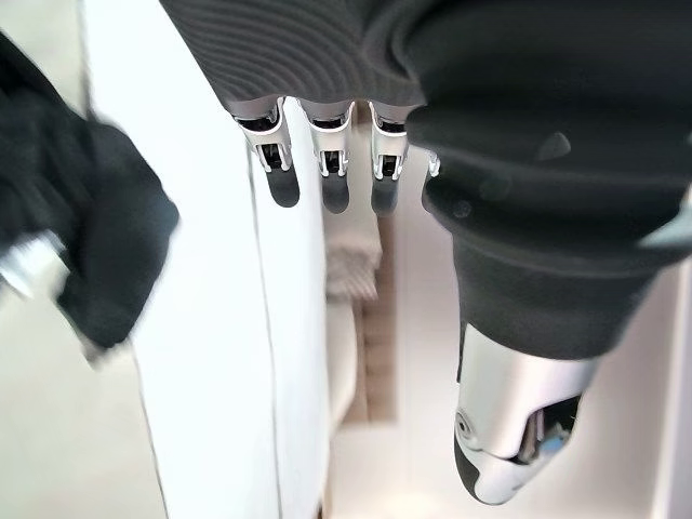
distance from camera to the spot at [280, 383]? Depth: 87.8 centimetres.
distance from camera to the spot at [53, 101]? Depth: 26.4 centimetres.
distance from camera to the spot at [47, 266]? Depth: 29.1 centimetres.
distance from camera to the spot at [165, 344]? Depth: 44.5 centimetres.
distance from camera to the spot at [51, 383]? Depth: 28.8 centimetres.
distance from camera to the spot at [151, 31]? Depth: 40.7 centimetres.
